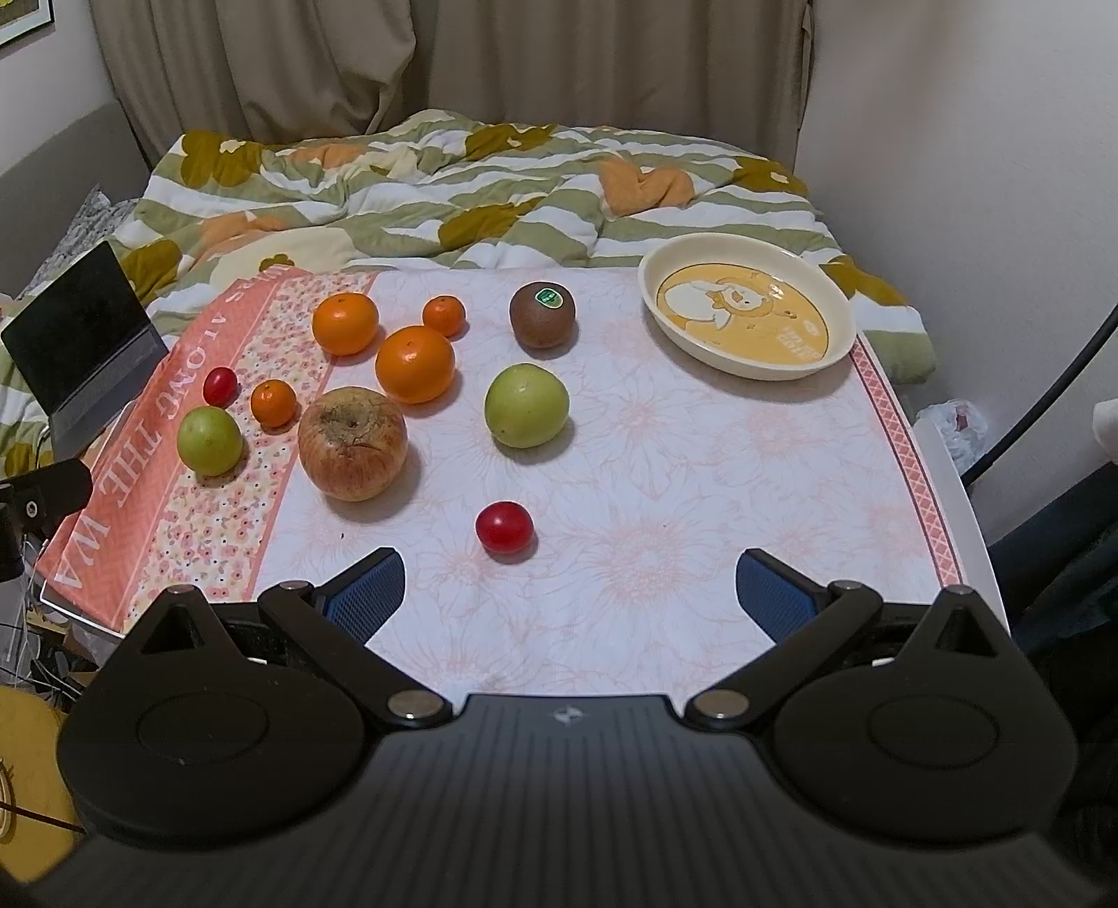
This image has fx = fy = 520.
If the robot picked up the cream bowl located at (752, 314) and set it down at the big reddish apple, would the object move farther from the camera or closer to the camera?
closer
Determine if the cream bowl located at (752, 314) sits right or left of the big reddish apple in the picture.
right
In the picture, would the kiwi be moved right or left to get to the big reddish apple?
left
